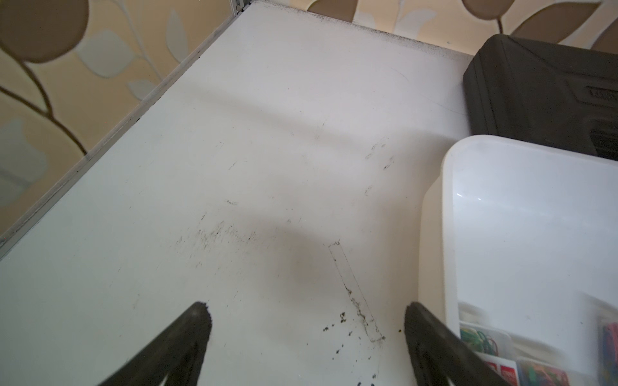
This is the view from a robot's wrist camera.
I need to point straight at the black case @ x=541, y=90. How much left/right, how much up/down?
right: 25.3cm, then up: 7.5cm

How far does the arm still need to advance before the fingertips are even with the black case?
19.3cm

